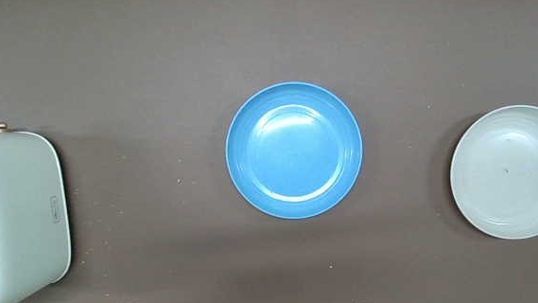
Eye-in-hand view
The blue plate at (x=293, y=144), compared to the white toaster, appears on the right side in the image.
The blue plate at (x=293, y=144) is the target; the vertical direction the white toaster needs to travel in the image is up.
